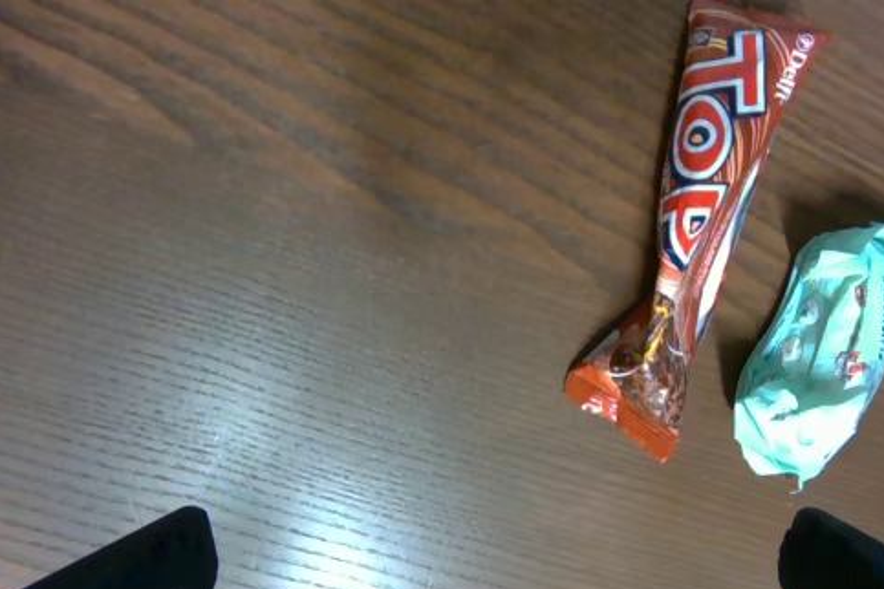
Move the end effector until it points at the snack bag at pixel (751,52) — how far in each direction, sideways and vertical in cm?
right by 9.2 / up by 6.9

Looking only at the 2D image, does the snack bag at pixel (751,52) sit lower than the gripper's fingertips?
no

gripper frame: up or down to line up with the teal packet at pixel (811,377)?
down

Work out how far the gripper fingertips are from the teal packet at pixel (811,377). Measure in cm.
19.7

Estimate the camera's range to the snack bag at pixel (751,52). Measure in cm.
21.4

